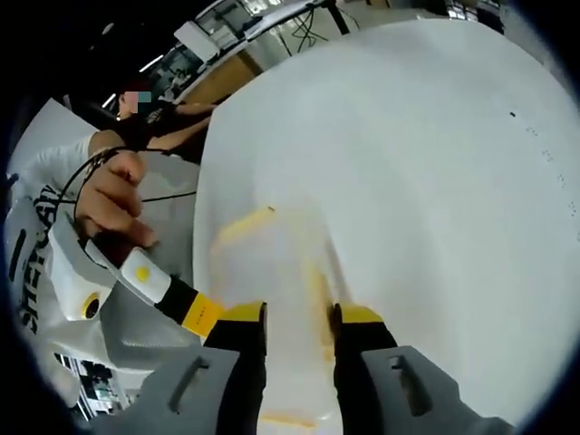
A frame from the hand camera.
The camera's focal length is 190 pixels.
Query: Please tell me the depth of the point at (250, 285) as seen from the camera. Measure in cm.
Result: Close to 23 cm.
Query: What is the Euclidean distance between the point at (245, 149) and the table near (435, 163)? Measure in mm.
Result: About 308 mm.
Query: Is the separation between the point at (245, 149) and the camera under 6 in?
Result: No
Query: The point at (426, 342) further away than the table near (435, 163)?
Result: No
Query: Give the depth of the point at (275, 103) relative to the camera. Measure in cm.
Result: I'd estimate 35 cm.
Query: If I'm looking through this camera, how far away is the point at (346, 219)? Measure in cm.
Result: 20 cm from the camera.
